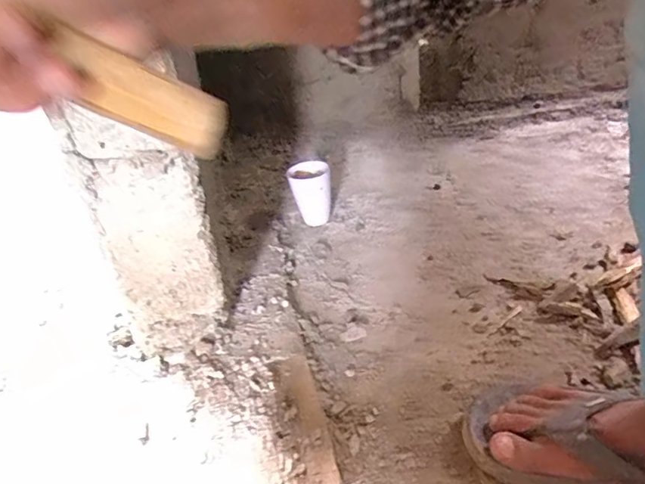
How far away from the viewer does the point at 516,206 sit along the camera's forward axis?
0.895 metres

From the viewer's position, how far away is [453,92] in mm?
1236

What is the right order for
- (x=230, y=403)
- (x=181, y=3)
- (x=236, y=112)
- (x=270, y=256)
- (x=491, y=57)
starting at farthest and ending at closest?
(x=491, y=57), (x=236, y=112), (x=270, y=256), (x=230, y=403), (x=181, y=3)

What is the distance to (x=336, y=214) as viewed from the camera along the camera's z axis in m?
0.926

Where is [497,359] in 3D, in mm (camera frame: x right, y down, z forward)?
(212, 142, 586)

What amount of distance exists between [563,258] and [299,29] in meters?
0.611

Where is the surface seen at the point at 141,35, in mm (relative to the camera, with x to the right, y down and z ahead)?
(-77, -88, 213)

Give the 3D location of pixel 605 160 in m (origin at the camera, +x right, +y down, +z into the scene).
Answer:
(0.603, -0.173, 1.023)

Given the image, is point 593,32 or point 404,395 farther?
point 593,32

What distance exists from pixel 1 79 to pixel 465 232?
73.3 cm

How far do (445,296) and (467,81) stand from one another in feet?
2.460

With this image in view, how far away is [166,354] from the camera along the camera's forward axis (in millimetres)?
599

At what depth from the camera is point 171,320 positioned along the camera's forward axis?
23.63 inches

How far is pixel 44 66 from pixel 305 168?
70.6cm

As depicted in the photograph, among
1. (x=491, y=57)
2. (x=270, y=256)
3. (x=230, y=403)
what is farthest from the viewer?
(x=491, y=57)

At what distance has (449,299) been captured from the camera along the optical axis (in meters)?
0.690

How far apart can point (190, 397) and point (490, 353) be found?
0.358m

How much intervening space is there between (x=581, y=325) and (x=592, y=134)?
2.425 ft

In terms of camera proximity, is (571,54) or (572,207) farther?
(571,54)

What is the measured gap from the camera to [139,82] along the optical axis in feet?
0.699

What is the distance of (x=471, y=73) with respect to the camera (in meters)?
1.229

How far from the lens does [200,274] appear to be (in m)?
0.579
